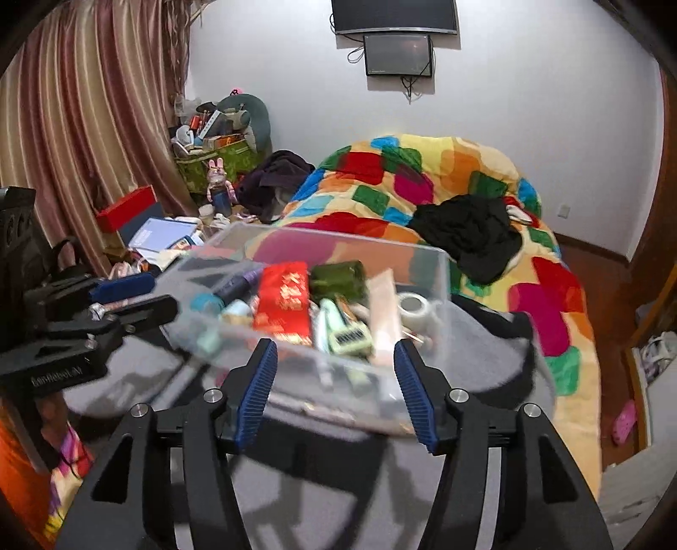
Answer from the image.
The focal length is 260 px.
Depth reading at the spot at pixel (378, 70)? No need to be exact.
116 cm

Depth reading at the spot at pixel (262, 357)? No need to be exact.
10 cm

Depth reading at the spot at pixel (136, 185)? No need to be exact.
133 cm

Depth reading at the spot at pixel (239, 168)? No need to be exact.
161 cm

